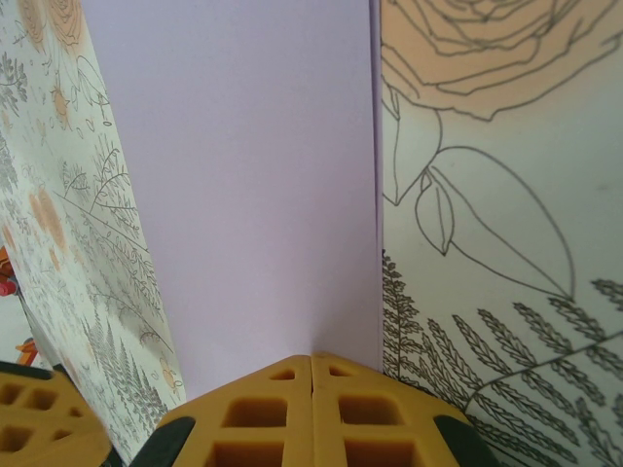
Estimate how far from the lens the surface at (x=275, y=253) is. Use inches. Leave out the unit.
3.6

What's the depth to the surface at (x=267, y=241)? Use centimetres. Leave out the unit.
9.1

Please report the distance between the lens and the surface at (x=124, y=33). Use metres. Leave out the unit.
0.108

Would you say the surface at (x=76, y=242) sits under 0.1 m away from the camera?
no

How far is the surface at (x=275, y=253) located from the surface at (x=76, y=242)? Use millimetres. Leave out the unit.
193

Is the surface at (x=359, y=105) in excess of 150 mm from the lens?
no

